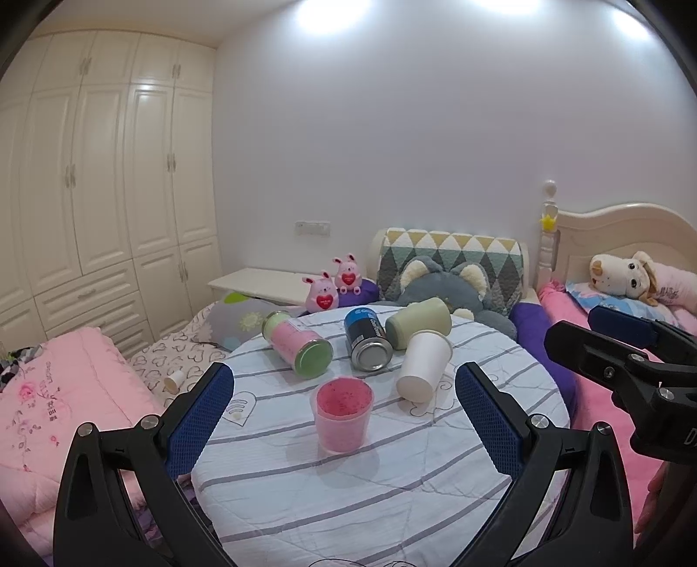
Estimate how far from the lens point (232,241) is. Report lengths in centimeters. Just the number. 202.1
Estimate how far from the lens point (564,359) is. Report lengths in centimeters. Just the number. 8.5
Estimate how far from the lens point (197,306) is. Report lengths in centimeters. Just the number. 196.8
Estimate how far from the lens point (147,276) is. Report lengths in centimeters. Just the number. 153.2
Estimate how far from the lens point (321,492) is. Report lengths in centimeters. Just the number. 21.2
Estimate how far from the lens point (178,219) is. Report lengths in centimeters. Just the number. 171.2
